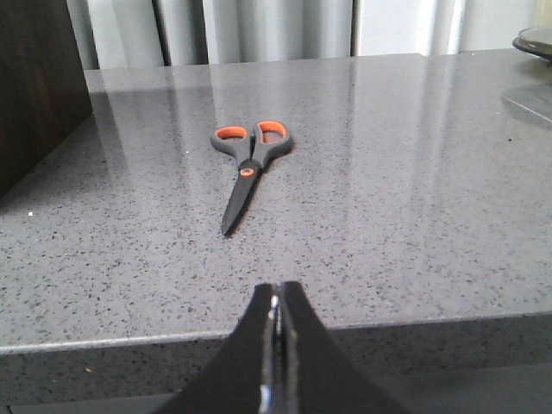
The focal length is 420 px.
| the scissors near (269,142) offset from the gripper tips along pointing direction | 30.6 cm |
